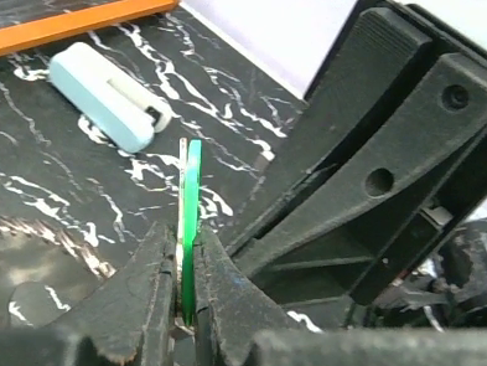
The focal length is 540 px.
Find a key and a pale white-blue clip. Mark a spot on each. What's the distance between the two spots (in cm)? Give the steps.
Key: pixel (190, 216), depth ≈ 13.0 cm
Pale white-blue clip: pixel (104, 97), depth ≈ 43.6 cm
Offset in the image plane ≈ 10.0 cm
Depth offset = 43.6 - 13.0 = 30.6 cm
Straight-line distance = √(offset in the image plane² + depth offset²) = √(10.0² + 30.6²) = 32.2 cm
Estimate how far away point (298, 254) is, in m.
0.182
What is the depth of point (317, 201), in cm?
16.8
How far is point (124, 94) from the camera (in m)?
0.449
